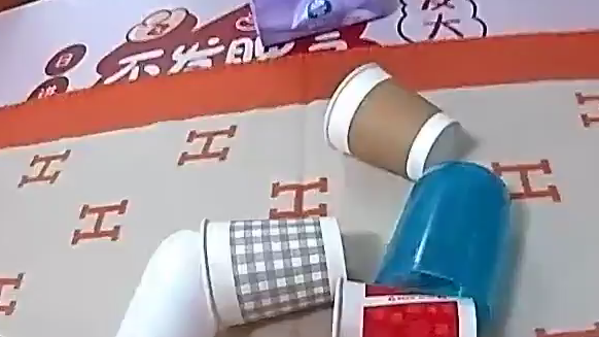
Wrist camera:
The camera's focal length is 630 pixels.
(1) Suppose a robot must pull the blue plastic cup, not push it, so it lines up with the image centre. Which side of the blue plastic cup should the gripper hold, right or left?
Solution: Left.
(2) After exchanging the two side halves of this picture, would the right half contain the blue plastic cup?
Solution: No.
